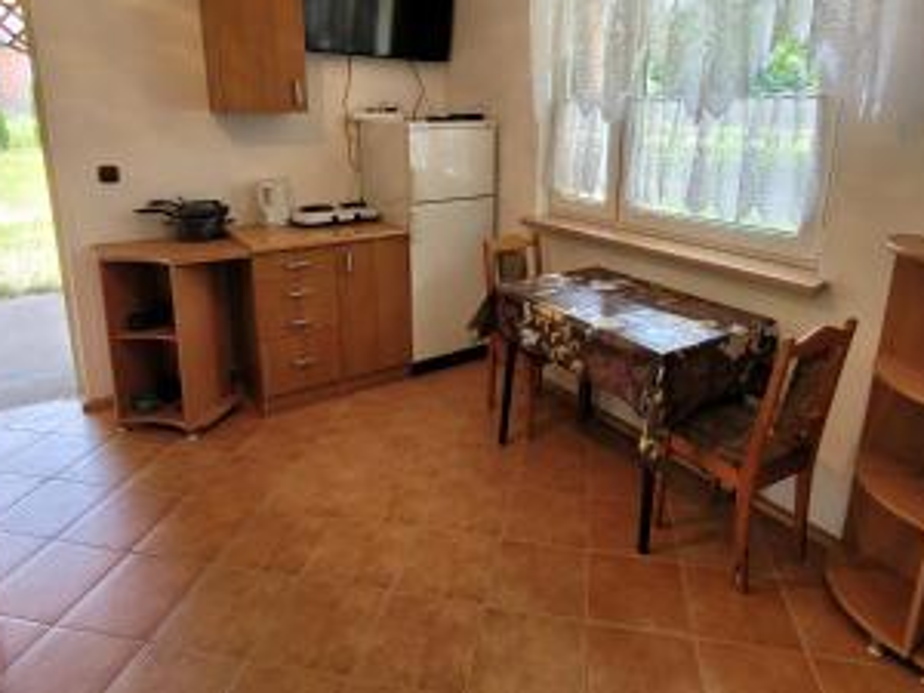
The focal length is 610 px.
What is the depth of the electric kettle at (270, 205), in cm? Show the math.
Edges: (272, 178), (272, 226)
Actual size ≈ 24.4 cm
Size in pixels = 226 − 178 = 48 px
Distance = focal length × actual size ÷ size in pixels = 610 × 24.4 ÷ 48 = 310.1 cm
